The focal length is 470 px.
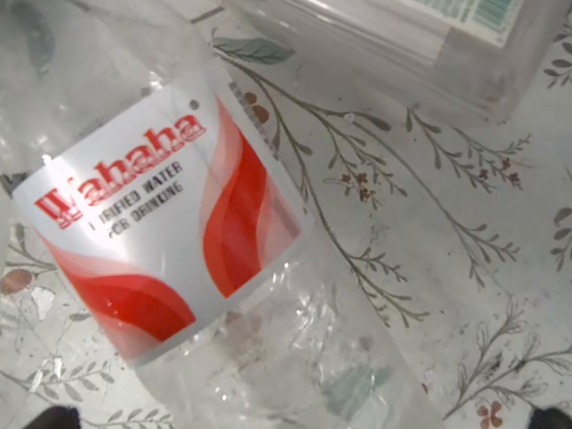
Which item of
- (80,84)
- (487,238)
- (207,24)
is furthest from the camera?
(487,238)

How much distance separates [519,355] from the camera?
20.0 centimetres

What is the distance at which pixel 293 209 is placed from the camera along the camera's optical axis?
12.1 cm

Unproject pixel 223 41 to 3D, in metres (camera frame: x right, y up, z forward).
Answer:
(-0.022, 0.057, 0.162)

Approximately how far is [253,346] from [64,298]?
88 mm

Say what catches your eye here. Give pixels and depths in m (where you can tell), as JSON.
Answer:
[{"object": "Wahaha bottle", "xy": [290, 403]}, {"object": "shiny label", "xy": [158, 220], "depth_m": 0.108}]

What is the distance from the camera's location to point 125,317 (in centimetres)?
11.3

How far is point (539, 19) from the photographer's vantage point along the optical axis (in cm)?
10.8

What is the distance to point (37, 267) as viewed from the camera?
168 millimetres

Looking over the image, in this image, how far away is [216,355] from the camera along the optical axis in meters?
0.115

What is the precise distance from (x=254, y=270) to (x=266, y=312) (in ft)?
0.033

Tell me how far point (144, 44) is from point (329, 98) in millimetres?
78

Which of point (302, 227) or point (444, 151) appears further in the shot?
point (444, 151)

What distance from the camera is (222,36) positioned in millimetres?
162

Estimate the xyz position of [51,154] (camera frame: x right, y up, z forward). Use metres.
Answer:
(-0.051, 0.013, 0.105)

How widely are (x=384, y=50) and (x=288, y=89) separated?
58mm

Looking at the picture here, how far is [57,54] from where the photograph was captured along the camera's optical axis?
108 mm

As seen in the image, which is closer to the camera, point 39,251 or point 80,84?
point 80,84
